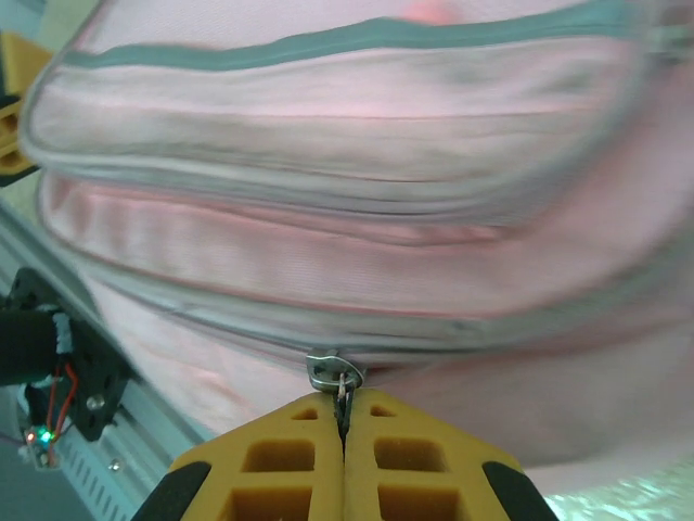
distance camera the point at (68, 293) It's about 0.389m away.
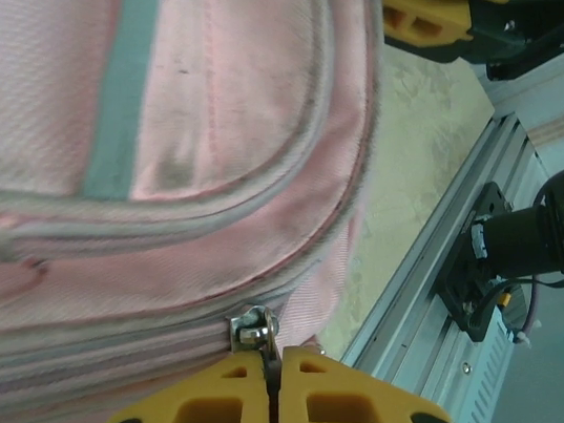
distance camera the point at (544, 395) It's about 0.419m away.
